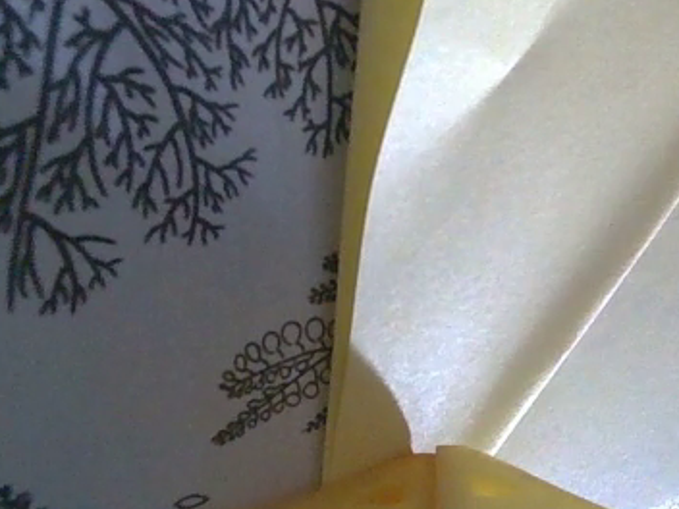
Estimate depth: point (x=543, y=459). Roughly is fine. 11 cm.
Distance of point (x=51, y=294) from the lens? Roughly is fine. 6 cm.
Is point (x=548, y=349) or is point (x=359, y=14) the farther one from the camera? Point (x=548, y=349).
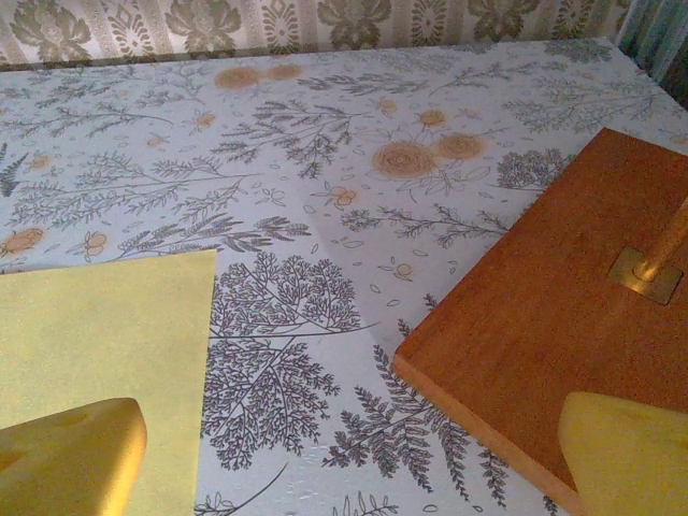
Estimate depth: point (x=568, y=82). Roughly is fine. 34 cm.
Distance of point (x=97, y=94) from the lens? Roughly is fine. 35 cm.
Is point (x=73, y=72) or is point (x=96, y=176) the farther one from the camera? Point (x=73, y=72).
